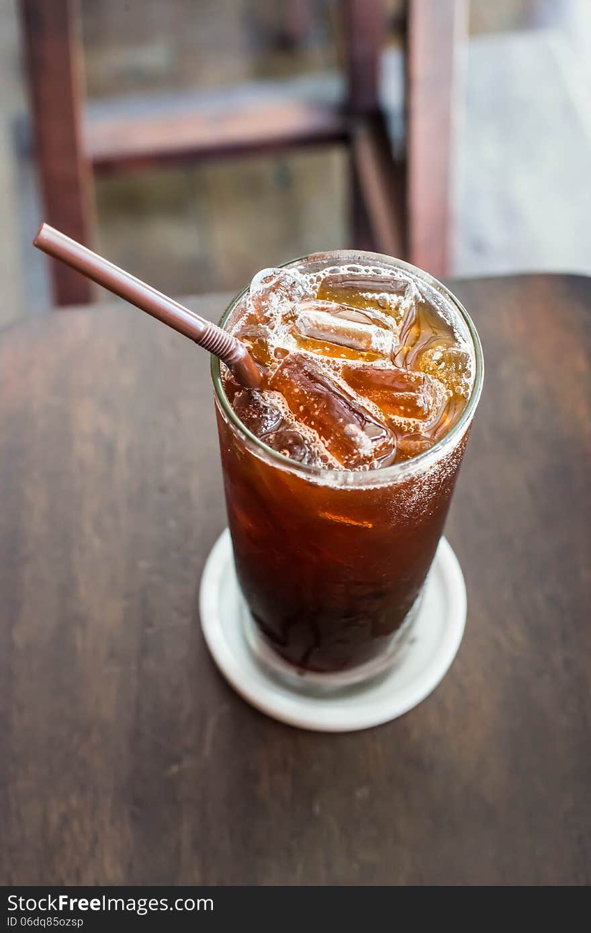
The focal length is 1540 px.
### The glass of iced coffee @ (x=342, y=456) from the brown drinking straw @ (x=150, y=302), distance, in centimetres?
about 7.5 cm

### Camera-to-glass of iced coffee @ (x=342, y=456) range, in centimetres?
about 47.3 cm

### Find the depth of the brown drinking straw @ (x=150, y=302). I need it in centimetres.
about 45.4 cm

